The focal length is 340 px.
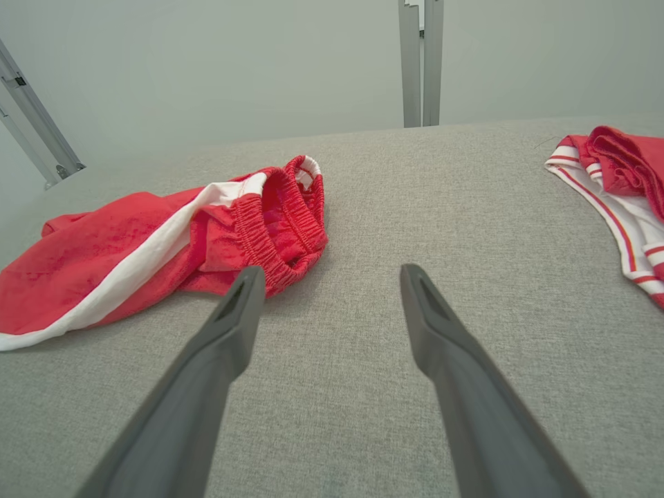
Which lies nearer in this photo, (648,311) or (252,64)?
(648,311)

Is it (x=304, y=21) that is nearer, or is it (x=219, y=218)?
(x=219, y=218)

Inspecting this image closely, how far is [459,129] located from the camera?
429 mm

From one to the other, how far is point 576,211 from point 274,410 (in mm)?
264

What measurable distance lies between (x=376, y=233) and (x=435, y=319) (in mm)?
199

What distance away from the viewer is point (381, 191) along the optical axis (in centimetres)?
32.8

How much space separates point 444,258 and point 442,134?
0.234 meters

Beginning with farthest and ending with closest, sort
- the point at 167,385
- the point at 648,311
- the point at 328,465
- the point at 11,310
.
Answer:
the point at 11,310 > the point at 648,311 > the point at 328,465 > the point at 167,385

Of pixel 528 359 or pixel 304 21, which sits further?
pixel 304 21

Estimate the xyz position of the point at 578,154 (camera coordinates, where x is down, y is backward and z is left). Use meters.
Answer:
(-0.080, -0.290, -0.208)

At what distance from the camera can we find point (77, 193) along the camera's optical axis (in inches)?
18.90

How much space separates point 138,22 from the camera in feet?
2.310

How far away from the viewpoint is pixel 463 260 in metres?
0.247

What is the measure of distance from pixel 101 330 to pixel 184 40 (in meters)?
0.700

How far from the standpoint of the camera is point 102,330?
10.38 inches

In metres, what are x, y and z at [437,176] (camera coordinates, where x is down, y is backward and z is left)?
(-0.071, -0.334, -0.102)

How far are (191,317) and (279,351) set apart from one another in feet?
0.266

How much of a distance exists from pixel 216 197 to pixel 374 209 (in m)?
0.137

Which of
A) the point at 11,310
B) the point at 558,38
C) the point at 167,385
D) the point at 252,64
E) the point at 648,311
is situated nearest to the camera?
the point at 167,385

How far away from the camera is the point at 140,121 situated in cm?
86.9

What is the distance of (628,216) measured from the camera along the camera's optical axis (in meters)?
0.246

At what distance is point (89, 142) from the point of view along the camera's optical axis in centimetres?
94.8

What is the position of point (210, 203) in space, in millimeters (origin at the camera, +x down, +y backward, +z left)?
(-33, -239, 87)
